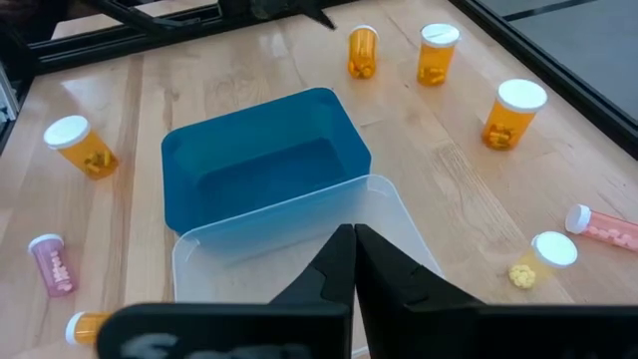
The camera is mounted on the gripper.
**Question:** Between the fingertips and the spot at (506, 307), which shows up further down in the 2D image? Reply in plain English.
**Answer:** In the 2D image, the spot at (506, 307) appears further down.

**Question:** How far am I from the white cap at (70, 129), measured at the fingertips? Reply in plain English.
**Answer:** Something like 37.9 cm.

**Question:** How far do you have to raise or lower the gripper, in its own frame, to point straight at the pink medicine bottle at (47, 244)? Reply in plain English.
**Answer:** The gripper's vertical error to the pink medicine bottle at (47, 244), expressed in its own frame, is 11.4 cm down.

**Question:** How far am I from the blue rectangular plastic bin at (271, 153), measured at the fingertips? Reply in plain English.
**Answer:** Something like 29.2 cm.

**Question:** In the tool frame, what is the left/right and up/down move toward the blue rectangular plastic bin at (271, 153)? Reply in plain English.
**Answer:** It's 7.0 cm to the left and 4.9 cm down.

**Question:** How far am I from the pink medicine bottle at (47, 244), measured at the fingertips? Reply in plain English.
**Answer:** Something like 35.1 cm.

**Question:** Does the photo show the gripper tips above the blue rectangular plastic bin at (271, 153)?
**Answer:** No.

